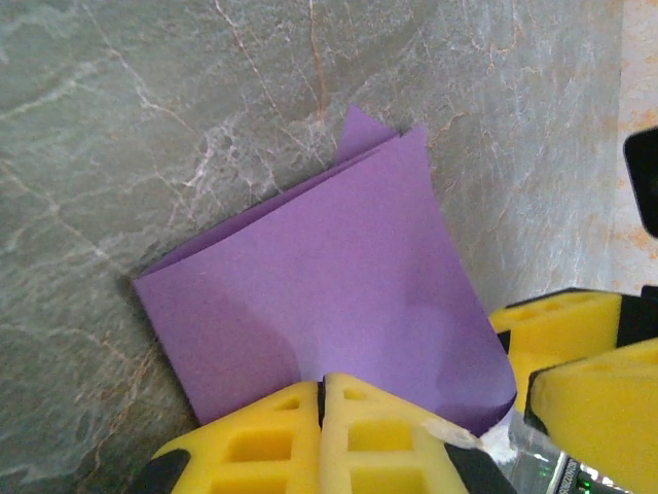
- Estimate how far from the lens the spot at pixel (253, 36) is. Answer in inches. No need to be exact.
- 3in.
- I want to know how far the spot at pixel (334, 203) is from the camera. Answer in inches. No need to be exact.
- 4in.
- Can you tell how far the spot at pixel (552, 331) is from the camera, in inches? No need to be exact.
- 6in.
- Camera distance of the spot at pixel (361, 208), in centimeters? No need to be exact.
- 10cm.
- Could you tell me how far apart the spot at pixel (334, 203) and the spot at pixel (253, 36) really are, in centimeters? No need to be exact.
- 4cm.
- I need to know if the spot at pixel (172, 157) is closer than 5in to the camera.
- Yes.
